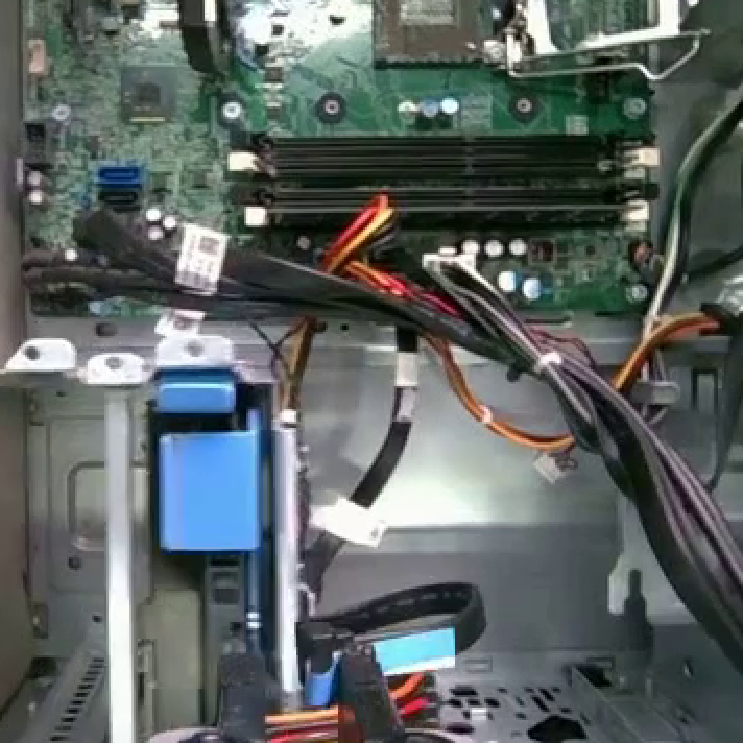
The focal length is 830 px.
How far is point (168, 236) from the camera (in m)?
0.318
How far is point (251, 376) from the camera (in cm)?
19.3
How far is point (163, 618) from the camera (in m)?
0.189
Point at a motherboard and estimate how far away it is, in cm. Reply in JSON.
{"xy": [270, 32], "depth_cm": 31.9}
